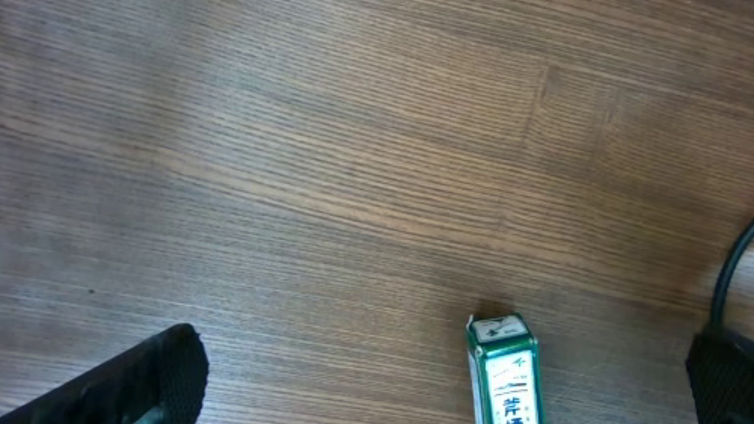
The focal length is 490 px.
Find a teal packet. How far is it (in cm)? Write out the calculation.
Pixel: (504, 349)
Opposite edges: (472, 385), (538, 379)
Apparent span = √((538 - 472)² + (385 - 379)²) = 66 px
True span ≈ 3.1 cm
Distance from the camera = focal length × true span / apparent span = 490 × 3.1 / 66 = 23.0 cm
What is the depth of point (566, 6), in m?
0.23
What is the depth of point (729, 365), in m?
0.08
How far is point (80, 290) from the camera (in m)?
0.23
